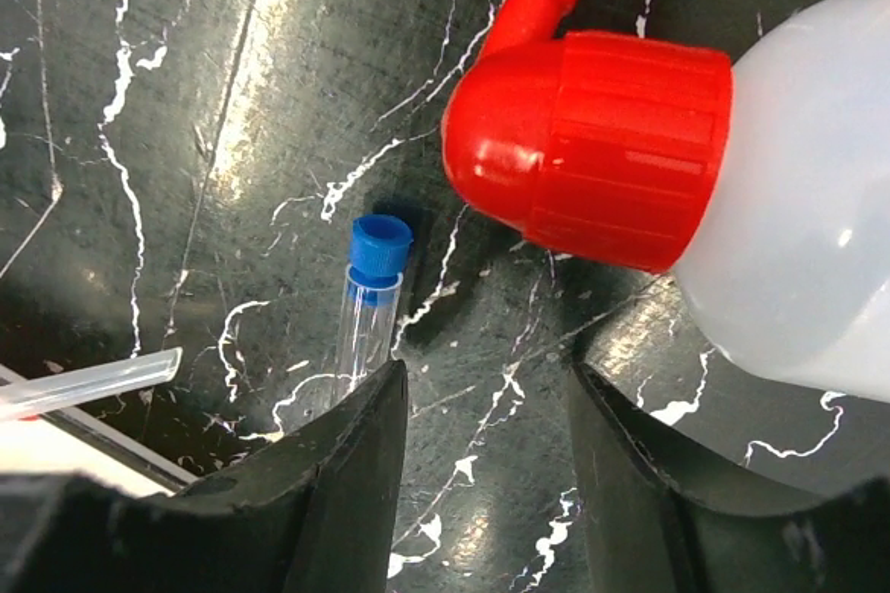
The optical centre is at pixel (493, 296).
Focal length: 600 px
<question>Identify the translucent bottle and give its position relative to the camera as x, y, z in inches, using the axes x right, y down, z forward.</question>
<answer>1.8, -0.3, 2.9</answer>
